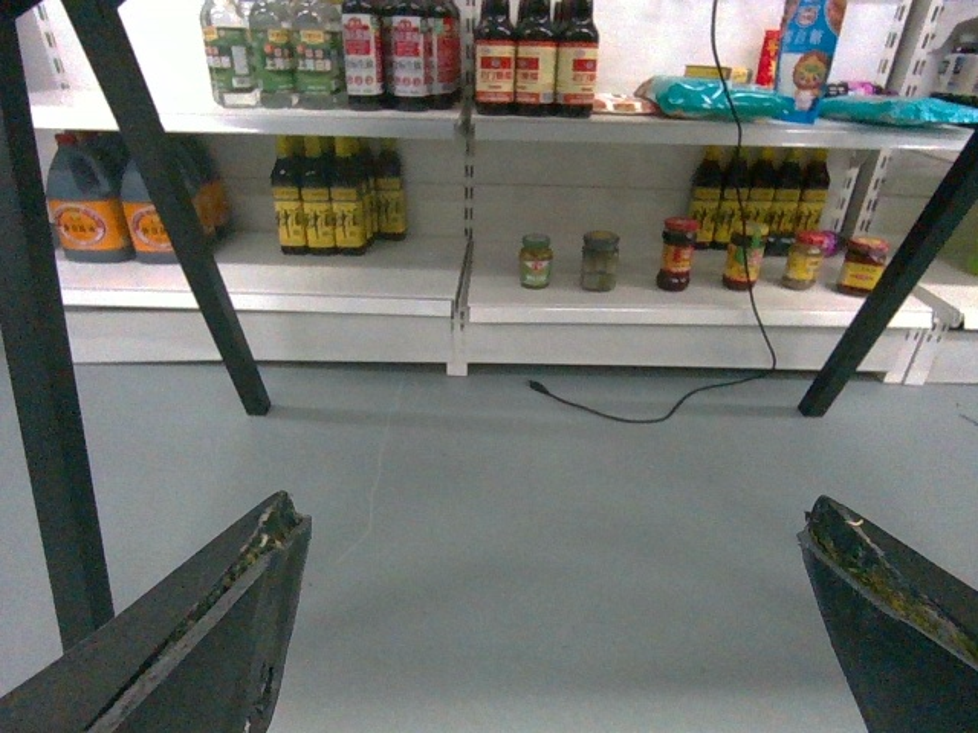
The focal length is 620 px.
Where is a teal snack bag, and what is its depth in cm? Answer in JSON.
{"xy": [806, 60], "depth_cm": 105.5}
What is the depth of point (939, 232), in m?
0.859
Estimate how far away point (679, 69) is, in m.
1.318
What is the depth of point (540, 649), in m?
0.720
